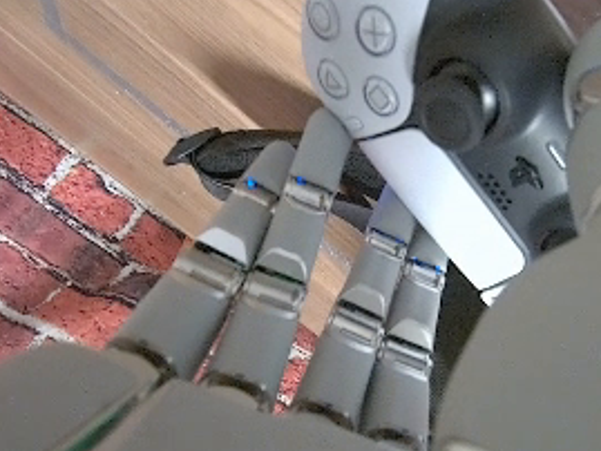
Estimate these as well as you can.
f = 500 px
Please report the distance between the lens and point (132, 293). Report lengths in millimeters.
roughly 675 millimeters
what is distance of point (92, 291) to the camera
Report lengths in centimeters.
roughly 69.3 centimeters
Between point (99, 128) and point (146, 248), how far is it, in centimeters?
roughly 17.9 centimeters
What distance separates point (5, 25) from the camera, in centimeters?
roughly 56.0 centimeters
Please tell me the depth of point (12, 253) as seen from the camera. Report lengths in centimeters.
roughly 70.2 centimeters
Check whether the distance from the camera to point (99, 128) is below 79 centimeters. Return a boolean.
true
